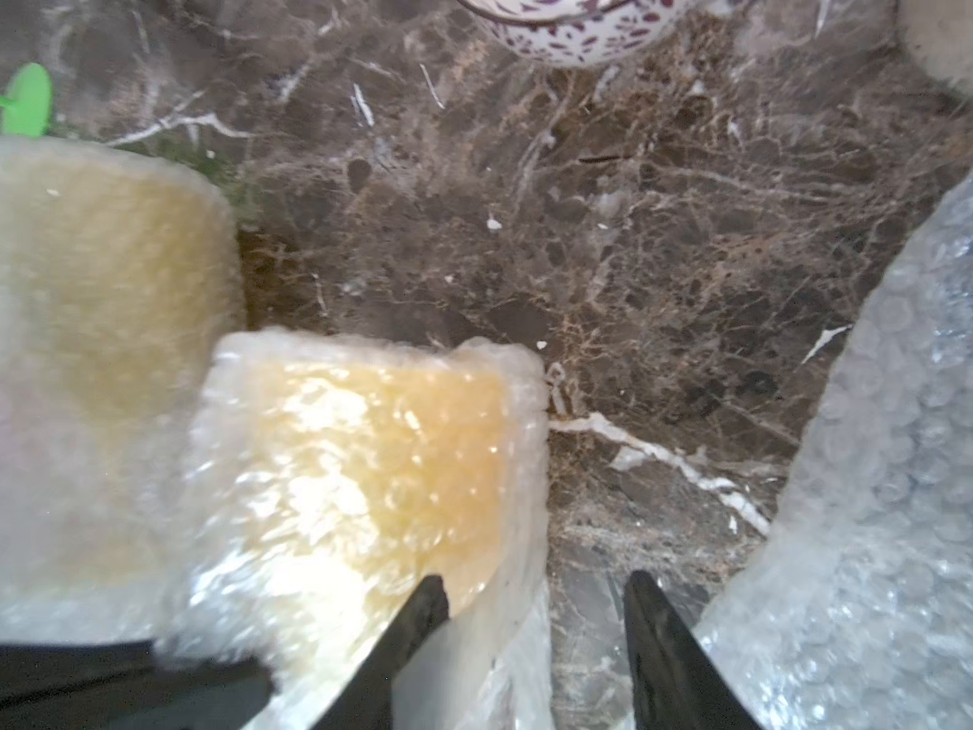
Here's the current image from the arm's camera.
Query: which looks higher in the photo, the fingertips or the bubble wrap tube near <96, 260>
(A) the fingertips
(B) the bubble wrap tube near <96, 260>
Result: (B)
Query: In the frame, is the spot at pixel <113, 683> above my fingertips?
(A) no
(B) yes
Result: (A)
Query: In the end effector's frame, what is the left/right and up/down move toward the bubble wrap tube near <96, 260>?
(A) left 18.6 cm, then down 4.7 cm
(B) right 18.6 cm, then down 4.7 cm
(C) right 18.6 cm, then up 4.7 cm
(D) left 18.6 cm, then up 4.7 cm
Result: (D)
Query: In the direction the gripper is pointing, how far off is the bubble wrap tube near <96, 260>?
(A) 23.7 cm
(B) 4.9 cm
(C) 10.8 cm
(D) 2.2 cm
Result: (C)
